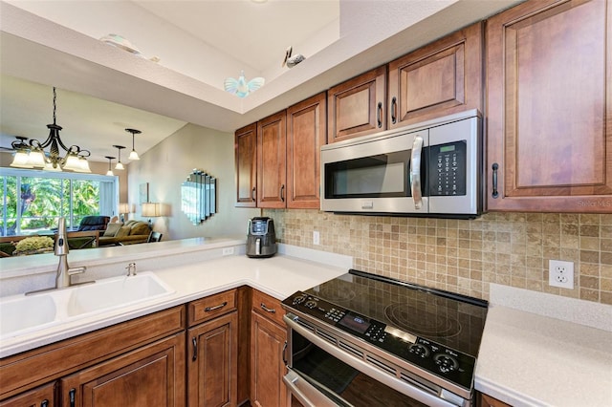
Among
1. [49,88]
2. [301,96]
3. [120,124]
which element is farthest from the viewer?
[120,124]

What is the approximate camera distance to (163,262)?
1.81 m

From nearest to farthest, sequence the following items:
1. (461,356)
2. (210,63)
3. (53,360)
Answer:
(461,356) < (53,360) < (210,63)

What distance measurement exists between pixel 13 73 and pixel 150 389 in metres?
1.83

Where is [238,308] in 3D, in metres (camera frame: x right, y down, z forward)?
(-0.44, 0.69, 1.56)

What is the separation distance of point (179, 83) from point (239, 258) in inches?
56.1

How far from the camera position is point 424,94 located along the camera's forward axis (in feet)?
3.51

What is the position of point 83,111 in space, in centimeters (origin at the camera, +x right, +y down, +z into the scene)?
(-327, -136, 349)

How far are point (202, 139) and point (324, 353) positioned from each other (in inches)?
133

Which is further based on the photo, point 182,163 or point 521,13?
point 182,163

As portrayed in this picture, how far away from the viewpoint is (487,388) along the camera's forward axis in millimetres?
691

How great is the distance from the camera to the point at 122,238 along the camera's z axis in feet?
14.6

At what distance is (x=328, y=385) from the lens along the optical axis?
3.40 ft

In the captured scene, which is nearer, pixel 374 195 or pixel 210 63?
pixel 374 195

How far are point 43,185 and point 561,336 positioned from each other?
10131mm

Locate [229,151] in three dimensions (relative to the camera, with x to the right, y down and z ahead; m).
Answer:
(-0.92, -0.63, 2.86)

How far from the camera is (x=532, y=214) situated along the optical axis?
1.06 meters

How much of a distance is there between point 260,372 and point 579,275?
165 centimetres

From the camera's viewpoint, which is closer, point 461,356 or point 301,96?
point 461,356

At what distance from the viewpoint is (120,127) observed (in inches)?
166

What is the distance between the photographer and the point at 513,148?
2.81ft

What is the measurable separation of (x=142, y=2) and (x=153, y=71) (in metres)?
0.68

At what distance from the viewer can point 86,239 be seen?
3922 mm
